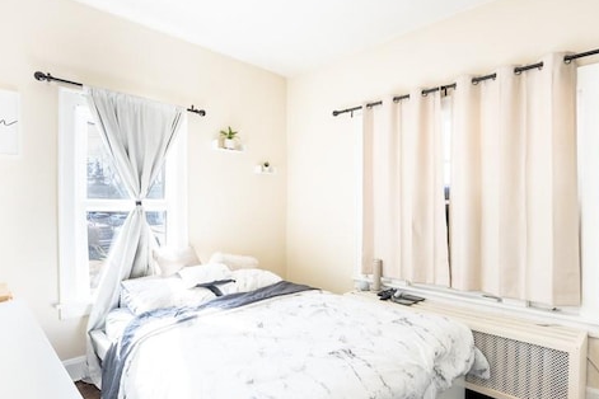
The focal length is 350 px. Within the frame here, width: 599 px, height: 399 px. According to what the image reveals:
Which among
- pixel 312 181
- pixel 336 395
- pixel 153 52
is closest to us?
pixel 336 395

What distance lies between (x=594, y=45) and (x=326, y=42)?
192 cm

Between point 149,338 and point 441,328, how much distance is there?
1589mm

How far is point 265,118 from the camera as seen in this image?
377 centimetres

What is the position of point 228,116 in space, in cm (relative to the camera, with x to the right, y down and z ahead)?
(-67, -79, 345)

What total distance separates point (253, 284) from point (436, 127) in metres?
1.85

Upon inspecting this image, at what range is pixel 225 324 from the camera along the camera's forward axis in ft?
6.46

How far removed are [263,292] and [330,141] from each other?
168 centimetres

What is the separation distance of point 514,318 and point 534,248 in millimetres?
509

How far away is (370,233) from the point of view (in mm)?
3123

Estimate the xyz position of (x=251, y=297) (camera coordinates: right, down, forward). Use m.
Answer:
(-0.33, 0.69, 2.44)

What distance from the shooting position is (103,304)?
2524 mm

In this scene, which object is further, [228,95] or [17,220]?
[228,95]

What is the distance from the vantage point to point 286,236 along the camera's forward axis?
396 centimetres

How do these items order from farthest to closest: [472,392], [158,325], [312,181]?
[312,181] > [472,392] > [158,325]

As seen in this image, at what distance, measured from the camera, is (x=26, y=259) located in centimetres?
237

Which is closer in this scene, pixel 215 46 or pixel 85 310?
pixel 85 310

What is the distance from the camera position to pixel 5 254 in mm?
2298

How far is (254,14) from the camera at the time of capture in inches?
108

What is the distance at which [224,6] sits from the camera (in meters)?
2.64

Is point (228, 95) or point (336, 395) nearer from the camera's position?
point (336, 395)

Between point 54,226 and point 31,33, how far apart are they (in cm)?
127

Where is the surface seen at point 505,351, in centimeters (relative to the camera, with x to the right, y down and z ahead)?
(128, 95, 211)
